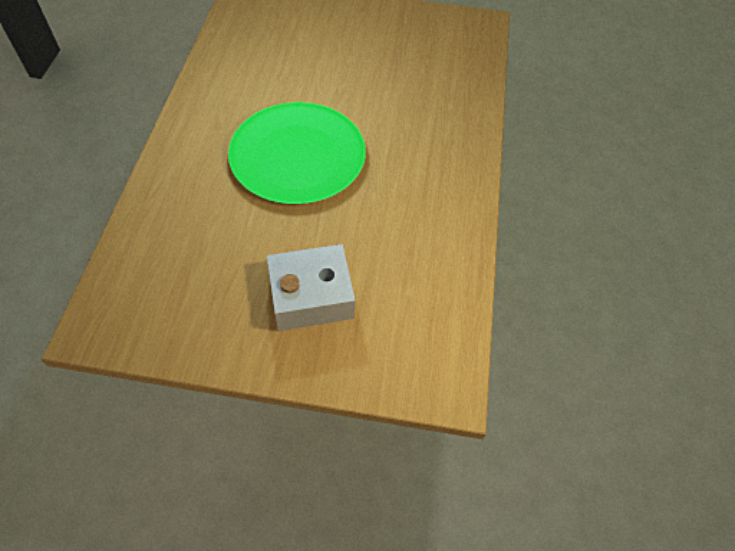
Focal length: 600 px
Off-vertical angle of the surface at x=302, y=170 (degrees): 90
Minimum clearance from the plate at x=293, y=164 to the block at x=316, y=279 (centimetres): 13.5
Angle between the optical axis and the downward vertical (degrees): 32
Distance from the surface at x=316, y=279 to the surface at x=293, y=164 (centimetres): 32.2
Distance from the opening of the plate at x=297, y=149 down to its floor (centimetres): 1.9
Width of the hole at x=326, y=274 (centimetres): 2.7
